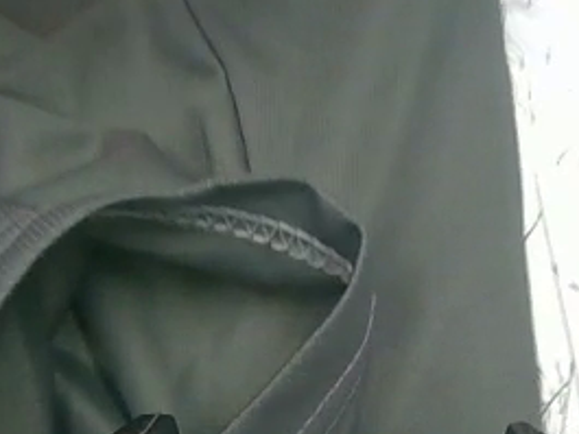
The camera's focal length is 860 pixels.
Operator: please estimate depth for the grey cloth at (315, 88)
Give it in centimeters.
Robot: Roughly 20.3 cm
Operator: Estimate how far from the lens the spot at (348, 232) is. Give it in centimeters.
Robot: Roughly 17.2 cm
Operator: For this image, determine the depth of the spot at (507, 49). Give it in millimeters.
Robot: Roughly 226 mm
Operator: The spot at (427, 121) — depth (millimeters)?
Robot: Roughly 207 mm
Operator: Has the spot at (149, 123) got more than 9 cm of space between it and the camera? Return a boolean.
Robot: True
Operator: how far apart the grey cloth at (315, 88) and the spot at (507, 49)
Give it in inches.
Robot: Roughly 2.2 in
